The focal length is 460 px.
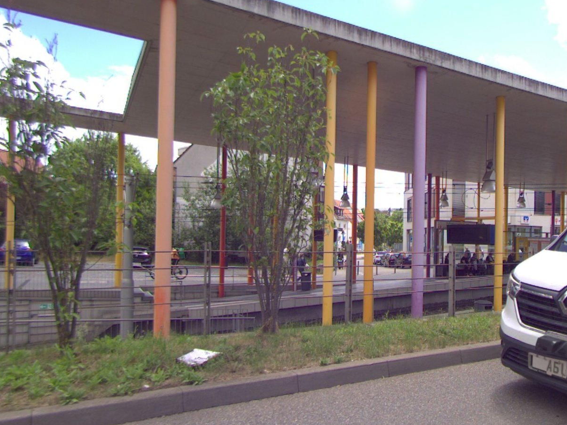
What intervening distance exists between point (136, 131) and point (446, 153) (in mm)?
13945

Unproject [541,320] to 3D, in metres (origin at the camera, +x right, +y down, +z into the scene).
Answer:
(2.40, 0.97, 4.04)

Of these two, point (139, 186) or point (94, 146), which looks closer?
point (94, 146)

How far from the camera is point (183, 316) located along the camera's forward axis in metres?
18.5

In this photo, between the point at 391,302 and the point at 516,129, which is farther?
the point at 391,302

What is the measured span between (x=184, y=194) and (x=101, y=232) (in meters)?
28.9

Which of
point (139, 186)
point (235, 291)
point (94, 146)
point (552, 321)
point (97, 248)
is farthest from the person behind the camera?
point (139, 186)

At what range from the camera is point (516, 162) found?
22.6 meters

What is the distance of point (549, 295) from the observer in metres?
4.13

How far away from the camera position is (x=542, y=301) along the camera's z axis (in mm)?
4224

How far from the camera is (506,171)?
2529 centimetres

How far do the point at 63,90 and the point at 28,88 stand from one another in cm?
57

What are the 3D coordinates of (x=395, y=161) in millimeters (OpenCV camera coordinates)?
(5953, -2624, 24282)

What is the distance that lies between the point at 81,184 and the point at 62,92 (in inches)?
41.6

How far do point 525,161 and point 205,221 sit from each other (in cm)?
2256

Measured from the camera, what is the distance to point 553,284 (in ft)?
13.4

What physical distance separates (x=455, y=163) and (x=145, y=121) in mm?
15171

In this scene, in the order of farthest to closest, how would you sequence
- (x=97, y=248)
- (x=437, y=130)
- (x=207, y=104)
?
(x=437, y=130) > (x=207, y=104) > (x=97, y=248)

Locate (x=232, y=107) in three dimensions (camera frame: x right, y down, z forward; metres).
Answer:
(-0.52, -1.07, 5.06)

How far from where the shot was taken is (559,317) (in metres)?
3.99

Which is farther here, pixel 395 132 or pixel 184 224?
pixel 184 224

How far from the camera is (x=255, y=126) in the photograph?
5.18 metres

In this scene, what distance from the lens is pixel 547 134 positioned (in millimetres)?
16662
